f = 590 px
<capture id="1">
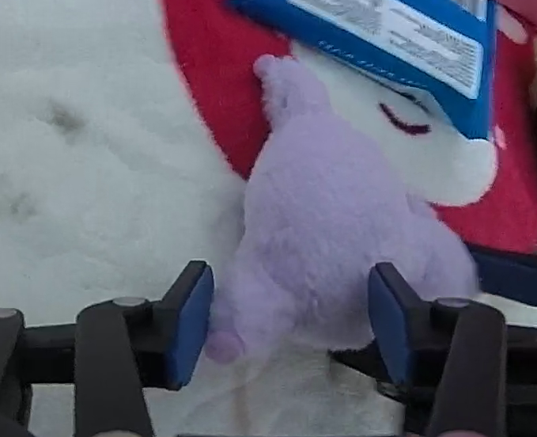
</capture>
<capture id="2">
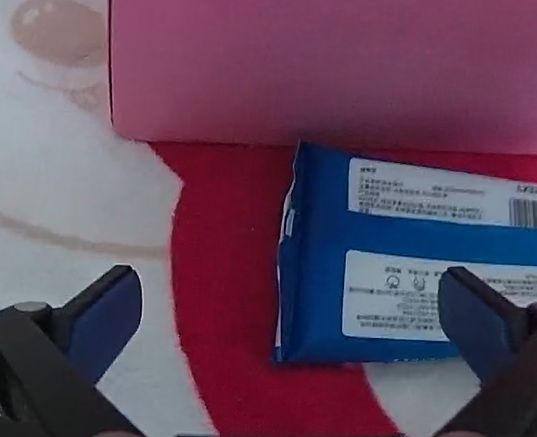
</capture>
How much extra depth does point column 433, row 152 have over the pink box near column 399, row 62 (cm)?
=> 5.8
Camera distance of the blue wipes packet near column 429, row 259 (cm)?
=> 19.2
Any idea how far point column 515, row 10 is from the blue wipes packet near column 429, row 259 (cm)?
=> 8.5
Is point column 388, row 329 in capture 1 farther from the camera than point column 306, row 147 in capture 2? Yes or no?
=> No.
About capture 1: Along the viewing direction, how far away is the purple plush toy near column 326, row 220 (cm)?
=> 15.0
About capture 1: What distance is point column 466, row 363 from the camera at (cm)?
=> 7.9
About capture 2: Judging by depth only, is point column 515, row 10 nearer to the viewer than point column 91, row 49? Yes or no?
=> Yes.
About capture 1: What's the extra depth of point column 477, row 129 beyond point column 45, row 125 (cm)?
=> 7.0
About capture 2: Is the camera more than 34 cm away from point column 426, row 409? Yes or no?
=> No.
